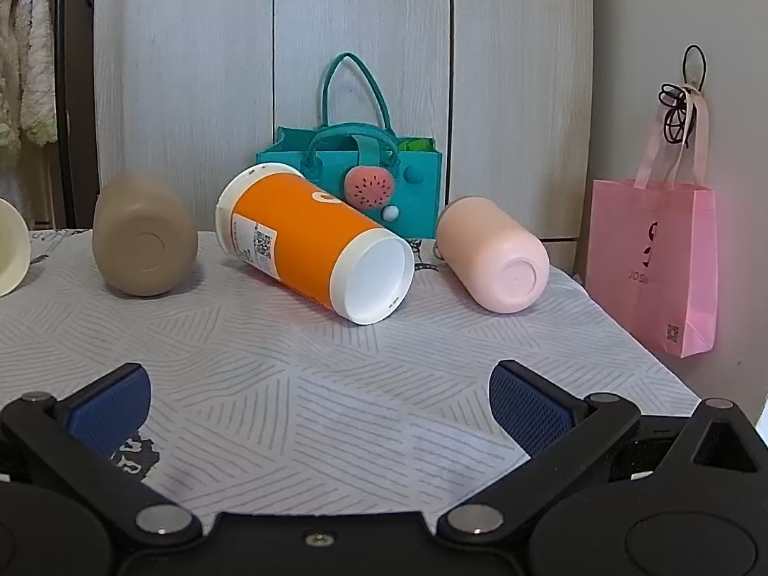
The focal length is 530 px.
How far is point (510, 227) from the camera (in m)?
0.34
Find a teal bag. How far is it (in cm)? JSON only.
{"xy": [403, 212], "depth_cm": 83.4}
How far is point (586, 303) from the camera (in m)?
0.35
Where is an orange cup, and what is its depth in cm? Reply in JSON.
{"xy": [277, 222], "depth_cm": 34.3}
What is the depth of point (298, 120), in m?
0.97
